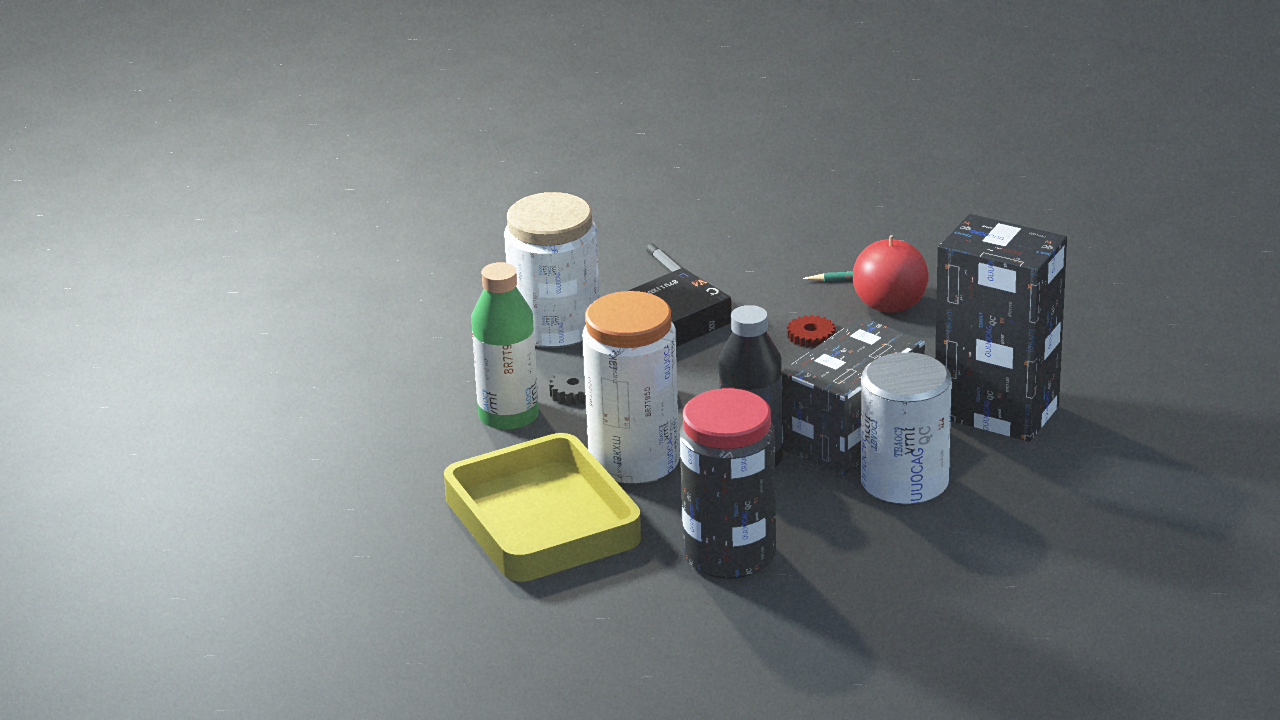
1. Can you estimate how far the gear at (810, 330) is from the jar at (554, 263), in metres? Number only.
0.25
2. Measure the straight-line distance from the bottle at (504, 351) to the spot at pixel (682, 103). (in metres) Number only.
0.65
3. Say the depth of the jar at (554, 263). (in metres) Number only.
2.67
4. Depth estimate for the bottle at (504, 351), please. (in metres) Number only.
2.56
5. does the camera sit more than 5 m from the gear at (810, 330)
Yes or no?
no
6. What's the camera depth reading for the spot at pixel (878, 305), in metres? Number only.
2.73
